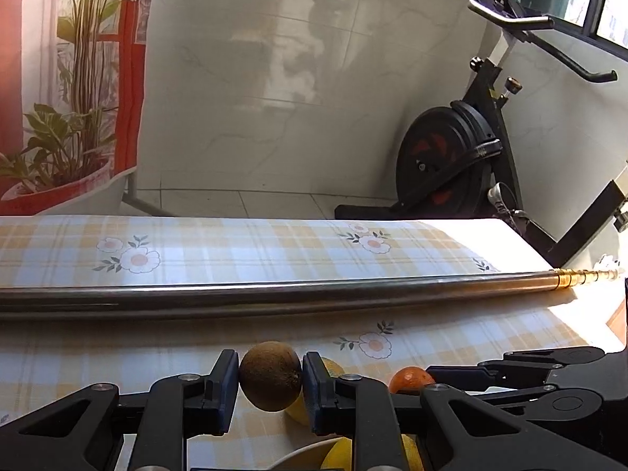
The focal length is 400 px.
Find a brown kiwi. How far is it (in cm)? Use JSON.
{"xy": [270, 370], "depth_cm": 14.2}
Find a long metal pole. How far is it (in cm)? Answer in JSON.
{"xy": [364, 293], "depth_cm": 34.7}
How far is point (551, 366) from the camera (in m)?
0.216
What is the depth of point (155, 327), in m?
0.300
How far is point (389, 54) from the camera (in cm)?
127.7
